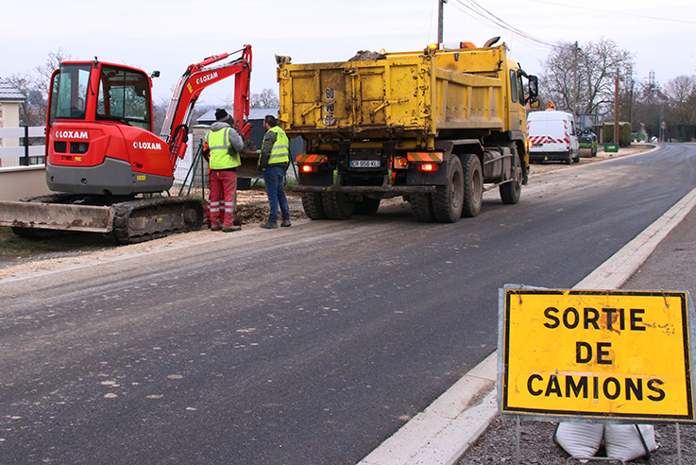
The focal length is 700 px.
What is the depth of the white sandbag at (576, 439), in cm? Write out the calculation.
Endpoints: (554, 437), (602, 437)
Real span ~ 24.3 cm
Span in the image = 602 - 554 = 48 px
Distance = focal length * real span / span in the image = 700 * 24.3 / 48 = 354.4 cm
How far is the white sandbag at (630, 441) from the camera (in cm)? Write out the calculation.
Endpoints: (604, 443), (656, 443)
Real span ~ 25.8 cm
Span in the image = 656 - 604 = 52 px
Distance = focal length * real span / span in the image = 700 * 25.8 / 52 = 347.3 cm
